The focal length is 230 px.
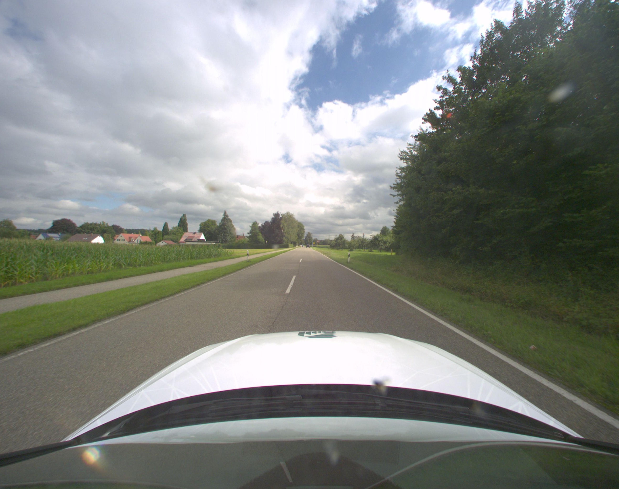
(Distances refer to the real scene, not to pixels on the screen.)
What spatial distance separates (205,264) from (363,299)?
57.6 ft

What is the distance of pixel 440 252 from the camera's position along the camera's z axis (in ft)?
46.5

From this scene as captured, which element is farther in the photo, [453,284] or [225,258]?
[225,258]

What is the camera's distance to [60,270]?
10.8 metres

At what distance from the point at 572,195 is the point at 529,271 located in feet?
10.3

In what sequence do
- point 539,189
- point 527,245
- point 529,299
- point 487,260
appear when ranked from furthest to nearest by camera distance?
point 487,260, point 527,245, point 539,189, point 529,299

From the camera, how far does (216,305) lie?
19.4 ft

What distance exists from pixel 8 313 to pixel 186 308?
4.38 metres

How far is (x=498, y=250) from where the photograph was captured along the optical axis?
1057cm

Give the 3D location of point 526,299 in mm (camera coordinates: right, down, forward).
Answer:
(5056, 1328, 5508)

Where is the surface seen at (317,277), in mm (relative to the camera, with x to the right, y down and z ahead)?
(141, 1528, 10405)

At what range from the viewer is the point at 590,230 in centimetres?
573

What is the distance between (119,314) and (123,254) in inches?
554

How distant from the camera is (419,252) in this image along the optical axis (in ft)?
54.3

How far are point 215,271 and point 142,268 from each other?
5472 millimetres

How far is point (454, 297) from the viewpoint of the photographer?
6.75 m

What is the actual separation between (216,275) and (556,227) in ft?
44.2

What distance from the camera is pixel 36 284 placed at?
9.21m

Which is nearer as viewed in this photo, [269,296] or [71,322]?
[71,322]

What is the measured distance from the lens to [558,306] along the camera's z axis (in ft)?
15.6

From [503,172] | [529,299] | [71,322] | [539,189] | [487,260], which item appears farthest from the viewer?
[487,260]

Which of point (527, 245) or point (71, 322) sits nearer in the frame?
point (71, 322)

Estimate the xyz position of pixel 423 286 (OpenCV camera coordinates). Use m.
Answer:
(3.96, 1.55, 8.38)
